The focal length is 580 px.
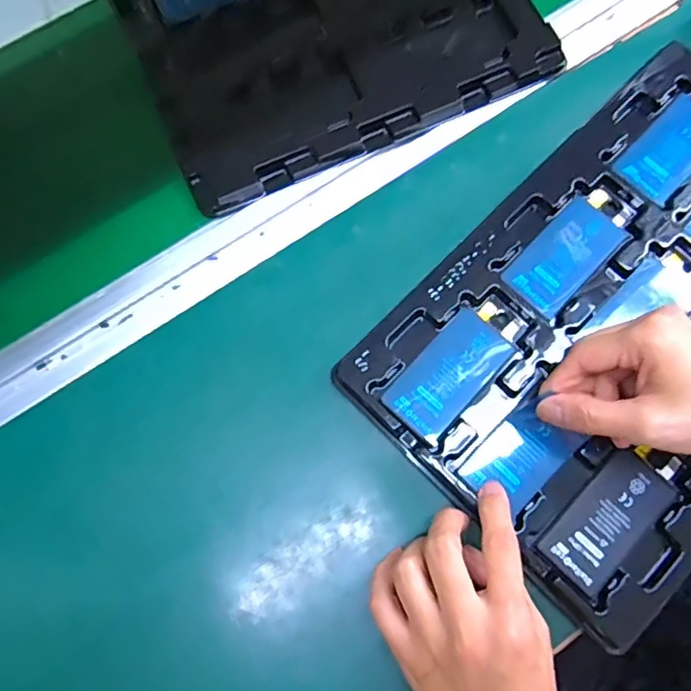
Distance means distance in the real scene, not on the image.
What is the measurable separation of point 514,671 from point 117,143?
0.452 m

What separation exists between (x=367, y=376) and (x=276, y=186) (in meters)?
0.152

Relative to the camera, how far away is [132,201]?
0.496m

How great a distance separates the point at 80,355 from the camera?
1.303 ft

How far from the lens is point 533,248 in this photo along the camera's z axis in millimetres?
370

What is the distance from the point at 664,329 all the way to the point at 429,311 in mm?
133

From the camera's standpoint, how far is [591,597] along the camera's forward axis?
0.309 m

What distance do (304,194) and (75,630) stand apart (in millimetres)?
541

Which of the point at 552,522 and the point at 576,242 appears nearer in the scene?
the point at 552,522

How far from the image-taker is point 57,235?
49.4 cm

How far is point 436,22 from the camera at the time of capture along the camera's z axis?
1.389 ft

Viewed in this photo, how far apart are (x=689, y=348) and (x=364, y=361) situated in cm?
17.8

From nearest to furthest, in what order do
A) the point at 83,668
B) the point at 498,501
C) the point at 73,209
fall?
the point at 498,501 < the point at 73,209 < the point at 83,668

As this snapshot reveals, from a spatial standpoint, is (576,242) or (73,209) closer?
(576,242)

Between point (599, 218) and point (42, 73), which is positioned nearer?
point (599, 218)

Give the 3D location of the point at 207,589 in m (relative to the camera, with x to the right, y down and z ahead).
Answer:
(-0.171, 0.312, 0.746)

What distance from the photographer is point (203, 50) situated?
438 millimetres

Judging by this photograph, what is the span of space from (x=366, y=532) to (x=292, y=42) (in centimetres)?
34.6

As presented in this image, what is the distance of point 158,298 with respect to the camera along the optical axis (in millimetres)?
403

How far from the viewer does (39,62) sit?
17.35 inches

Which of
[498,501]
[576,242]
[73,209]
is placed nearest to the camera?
[498,501]

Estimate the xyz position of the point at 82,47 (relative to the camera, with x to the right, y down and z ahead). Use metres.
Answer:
(-0.183, -0.211, 0.441)

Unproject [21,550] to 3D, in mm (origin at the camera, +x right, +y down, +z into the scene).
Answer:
(-330, 214, 628)
